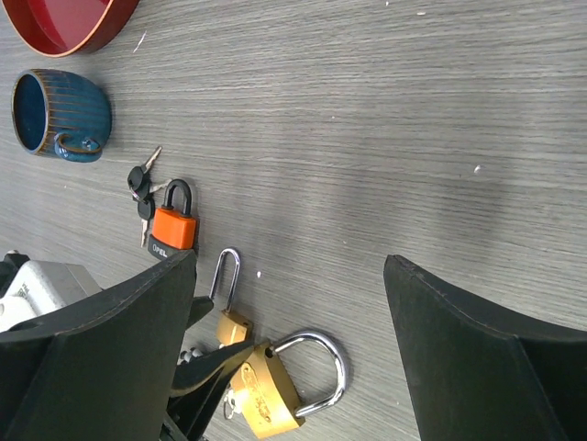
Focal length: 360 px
What distance separates the point at (430,146) from the camera (cm)? Tell me briefly.
=> Depth: 20.3 centimeters.
The table at (414,139) — depth (cm)? Answer in a sentence.
=> I'd estimate 20.7 centimeters.
Is it more than 30 centimeters from the camera to the point at (438,221)?
=> nope
Depth to the point at (70,32), please. Give it in cm. Tell me briefly.
=> Approximately 38.9 centimeters.
